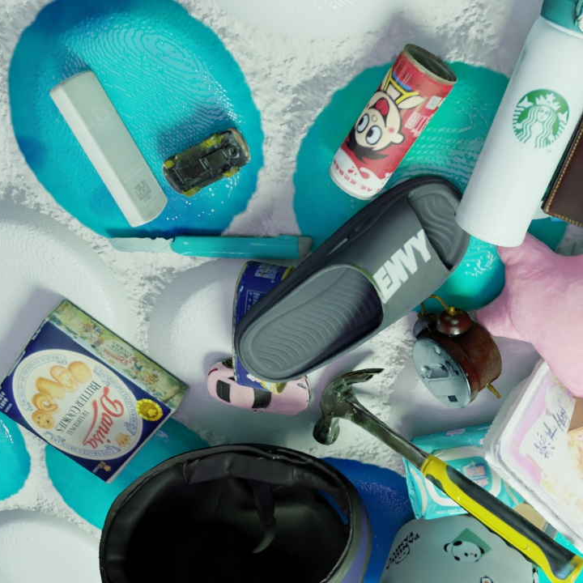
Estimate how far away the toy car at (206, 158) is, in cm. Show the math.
Edges: (168, 183), (246, 142)
Actual size across the line of sight: about 8.5 cm
Size in the image = sqrt((246 - 168)^2 + (183 - 142)^2) = 88 px
Focal length: about 740 px
Depth = focal length * actual size / size in the image = 740 * 8.5 / 88 = 71.5 cm
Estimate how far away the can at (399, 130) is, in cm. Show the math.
Edges: (435, 56), (345, 193)
Actual size across the line of sight: about 14.4 cm
Size in the image = sqrt((435 - 345)^2 + (193 - 56)^2) = 164 px
Depth = focal length * actual size / size in the image = 740 * 14.4 / 164 = 65.0 cm
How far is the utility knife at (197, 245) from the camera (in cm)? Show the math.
Edges: (112, 246), (310, 246)
Actual size across the line of sight: about 20.6 cm
Size in the image = 310 - 112 = 198 px
Depth = focal length * actual size / size in the image = 740 * 20.6 / 198 = 77.0 cm
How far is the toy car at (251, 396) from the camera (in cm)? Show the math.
Edges: (206, 376), (310, 402)
Actual size across the line of sight: about 12.2 cm
Size in the image = sqrt((310 - 206)^2 + (402 - 376)^2) = 107 px
Depth = focal length * actual size / size in the image = 740 * 12.2 / 107 = 84.4 cm
